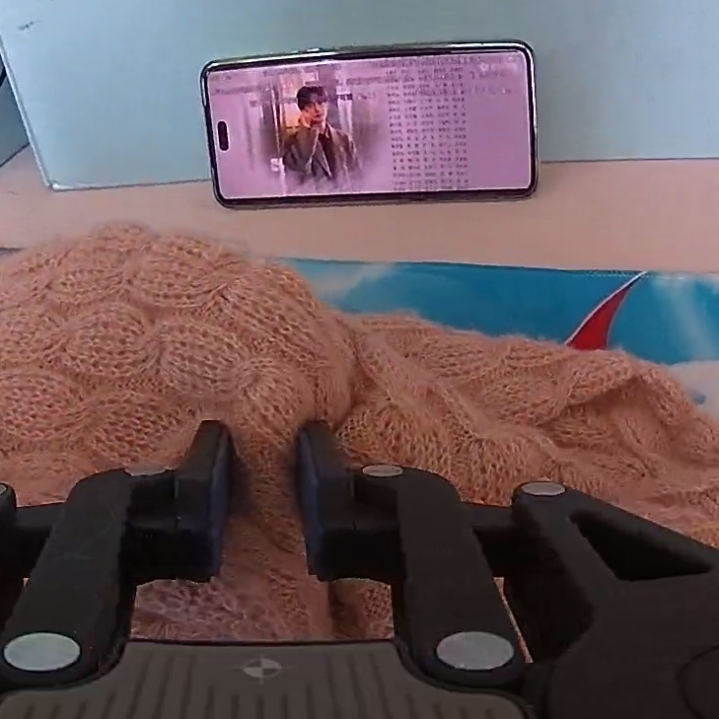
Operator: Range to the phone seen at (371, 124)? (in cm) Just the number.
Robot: 34.7
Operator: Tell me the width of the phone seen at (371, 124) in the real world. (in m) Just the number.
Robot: 0.075
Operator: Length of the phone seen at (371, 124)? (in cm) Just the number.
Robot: 16.3
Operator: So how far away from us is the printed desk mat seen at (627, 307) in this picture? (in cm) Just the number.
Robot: 26.2
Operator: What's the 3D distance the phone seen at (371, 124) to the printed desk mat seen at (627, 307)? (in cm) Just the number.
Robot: 14.9
